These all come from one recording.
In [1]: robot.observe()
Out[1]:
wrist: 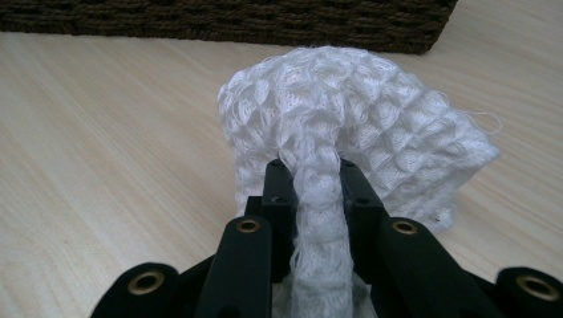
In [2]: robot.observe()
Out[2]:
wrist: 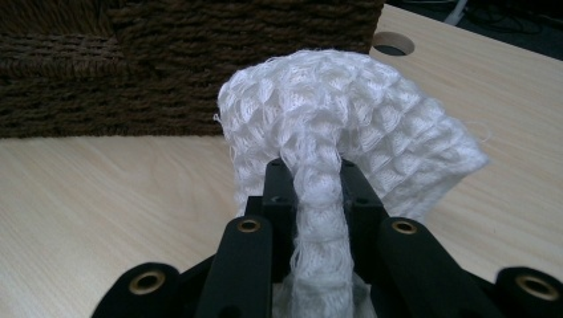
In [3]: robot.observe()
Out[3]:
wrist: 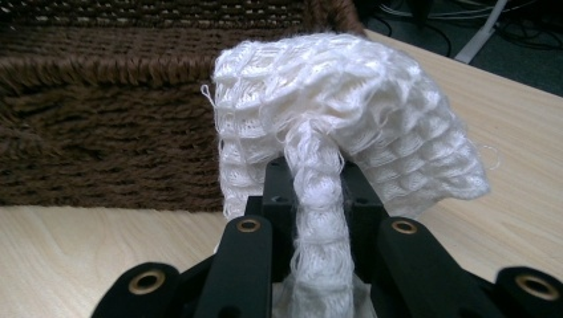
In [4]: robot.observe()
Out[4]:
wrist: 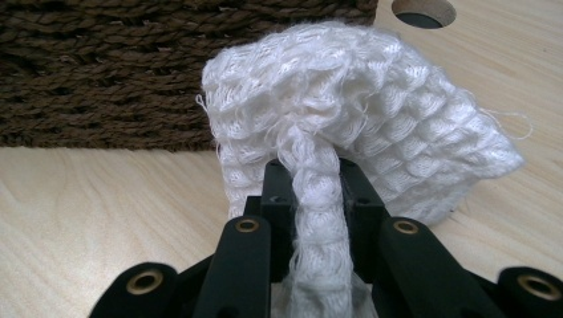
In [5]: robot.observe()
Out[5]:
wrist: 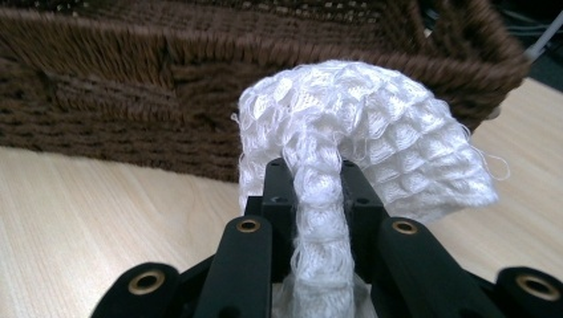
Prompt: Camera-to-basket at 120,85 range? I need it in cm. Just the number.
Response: 15.1

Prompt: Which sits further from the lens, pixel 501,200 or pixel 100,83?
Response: pixel 501,200

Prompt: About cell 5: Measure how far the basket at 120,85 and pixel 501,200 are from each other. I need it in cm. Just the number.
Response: 27.2

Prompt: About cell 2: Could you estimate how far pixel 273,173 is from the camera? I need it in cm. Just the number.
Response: 9.1

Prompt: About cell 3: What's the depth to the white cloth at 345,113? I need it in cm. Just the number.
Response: 8.5

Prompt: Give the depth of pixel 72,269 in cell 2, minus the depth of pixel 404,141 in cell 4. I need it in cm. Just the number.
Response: 7.9

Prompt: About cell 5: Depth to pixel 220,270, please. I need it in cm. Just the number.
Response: 5.6

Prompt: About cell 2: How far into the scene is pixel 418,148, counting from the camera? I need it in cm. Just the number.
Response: 11.0

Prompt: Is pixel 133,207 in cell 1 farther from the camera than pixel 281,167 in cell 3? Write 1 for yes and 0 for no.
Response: 1

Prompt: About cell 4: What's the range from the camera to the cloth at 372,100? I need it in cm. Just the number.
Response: 8.6

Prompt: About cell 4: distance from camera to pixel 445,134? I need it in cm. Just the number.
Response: 9.4

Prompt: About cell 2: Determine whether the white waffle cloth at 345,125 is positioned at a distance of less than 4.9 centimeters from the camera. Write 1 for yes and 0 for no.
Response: 0

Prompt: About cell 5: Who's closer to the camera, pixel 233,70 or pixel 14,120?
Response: pixel 233,70

